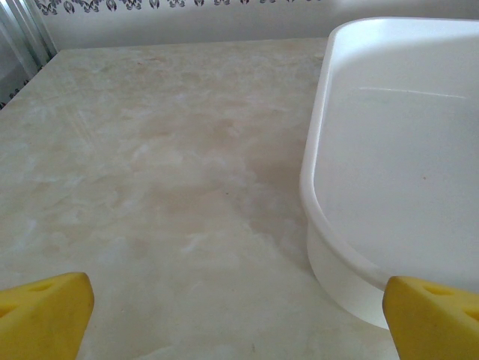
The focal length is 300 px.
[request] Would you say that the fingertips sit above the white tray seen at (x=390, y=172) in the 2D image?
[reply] no
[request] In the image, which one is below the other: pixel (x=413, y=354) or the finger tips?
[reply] pixel (x=413, y=354)
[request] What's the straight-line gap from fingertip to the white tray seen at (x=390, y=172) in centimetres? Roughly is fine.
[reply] around 17 cm
